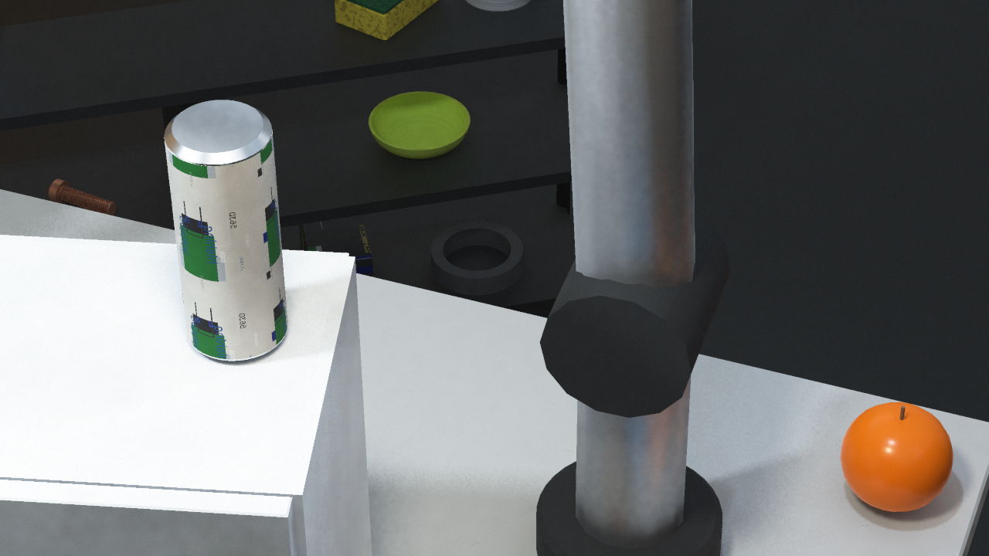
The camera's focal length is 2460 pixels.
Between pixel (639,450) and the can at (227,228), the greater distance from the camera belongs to pixel (639,450).
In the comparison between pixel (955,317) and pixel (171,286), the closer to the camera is pixel (171,286).
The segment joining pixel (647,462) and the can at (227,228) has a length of 1.2 ft.
